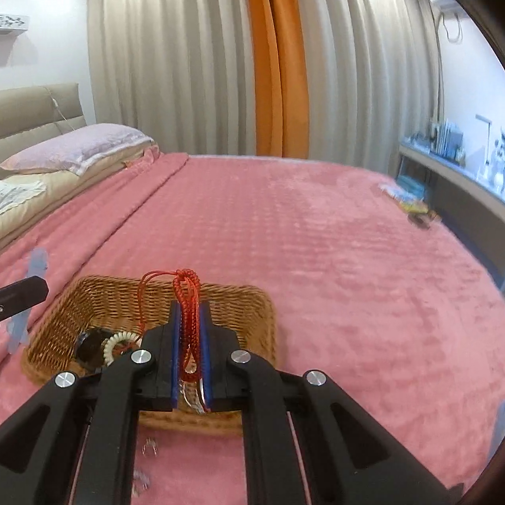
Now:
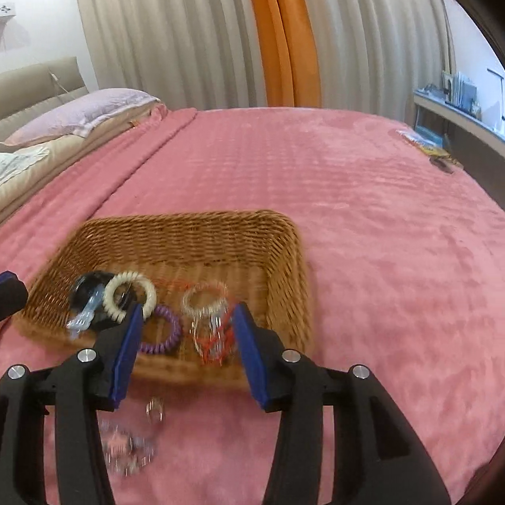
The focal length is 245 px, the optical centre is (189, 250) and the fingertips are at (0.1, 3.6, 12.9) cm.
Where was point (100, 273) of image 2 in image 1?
[100, 329]
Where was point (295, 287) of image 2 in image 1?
[268, 351]
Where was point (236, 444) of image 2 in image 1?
[218, 476]
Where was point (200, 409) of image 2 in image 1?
[188, 448]
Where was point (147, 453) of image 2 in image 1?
[143, 482]
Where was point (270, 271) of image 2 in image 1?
[248, 337]
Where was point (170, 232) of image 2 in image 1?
[162, 297]
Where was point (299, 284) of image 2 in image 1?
[271, 348]
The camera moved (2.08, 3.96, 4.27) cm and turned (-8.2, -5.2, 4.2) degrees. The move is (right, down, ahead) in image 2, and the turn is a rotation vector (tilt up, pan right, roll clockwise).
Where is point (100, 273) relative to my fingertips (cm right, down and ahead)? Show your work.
Same point in image 1: (100, 329)
Lens distortion: large, but it mostly cancels out here
Without the rotation = (100, 329) rotated by (8.2, 5.2, -4.2) degrees = (131, 295)
Parallax in x = 131 - 100 = 31 px
Pixels from centre = 131 - 189 = -58 px
Depth = (focal length × move right - pixels from centre × move ahead) / parallax = (245 × 2.08 - (-58) × 4.27) / 31 = (509.6 - (-247.66)) / 31 = 757.26 / 31 = 24.4 cm
Right of the camera ≈ -9.4 cm
Down from the camera ≈ 2.4 cm
Offset = (right, down, depth) - fingertips = (-9.4, 2.4, 24.4) - (0.1, 3.6, 12.9) = (-9.5, -1.2, 11.5) cm
Between the fingers? no
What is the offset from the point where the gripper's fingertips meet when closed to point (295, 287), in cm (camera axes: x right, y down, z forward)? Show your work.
Same point in image 1: (268, 351)
Lens distortion: too large to triangulate
Depth ≈ 18.2 cm
Right of the camera ≈ 8.5 cm
Down from the camera ≈ 3.0 cm
Offset = (right, down, depth) - fingertips = (8.5, 3.0, 18.2) - (0.1, 3.6, 12.9) = (8.4, -0.6, 5.3) cm
Between the fingers? no
